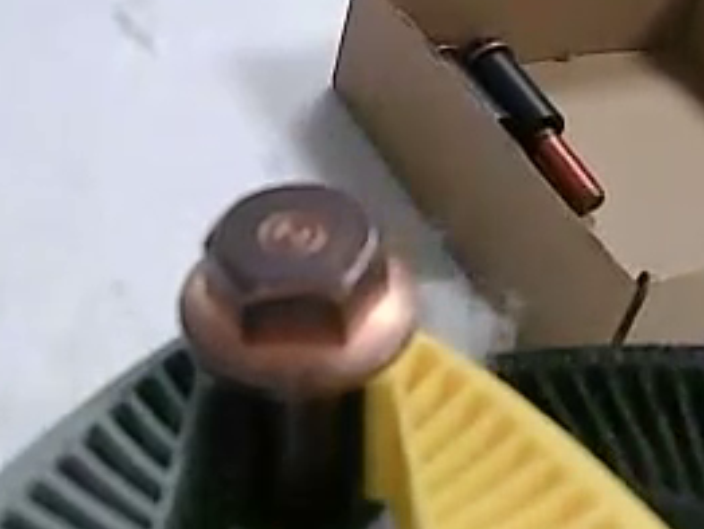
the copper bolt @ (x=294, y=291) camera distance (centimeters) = 10.7
